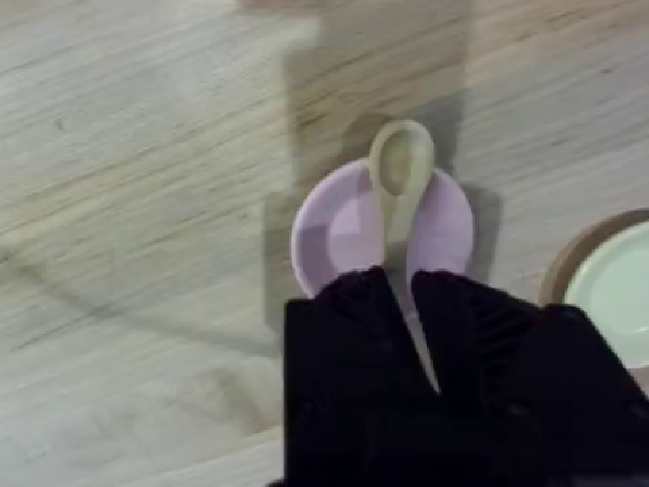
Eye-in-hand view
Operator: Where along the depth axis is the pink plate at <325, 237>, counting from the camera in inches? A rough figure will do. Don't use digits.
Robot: Nine inches
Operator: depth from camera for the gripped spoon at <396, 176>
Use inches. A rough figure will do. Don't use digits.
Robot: Eight inches
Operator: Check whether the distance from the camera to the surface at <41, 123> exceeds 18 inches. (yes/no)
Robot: No
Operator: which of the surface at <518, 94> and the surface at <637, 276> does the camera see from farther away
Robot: The surface at <637, 276>
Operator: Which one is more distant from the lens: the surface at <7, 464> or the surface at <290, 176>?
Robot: The surface at <7, 464>
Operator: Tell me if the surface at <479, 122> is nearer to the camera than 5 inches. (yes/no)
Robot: No
